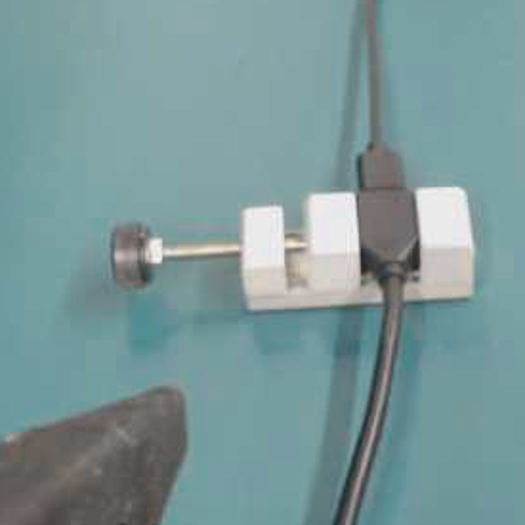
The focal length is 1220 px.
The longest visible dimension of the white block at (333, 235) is 29 millimeters.
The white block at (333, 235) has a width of 14 millimeters.
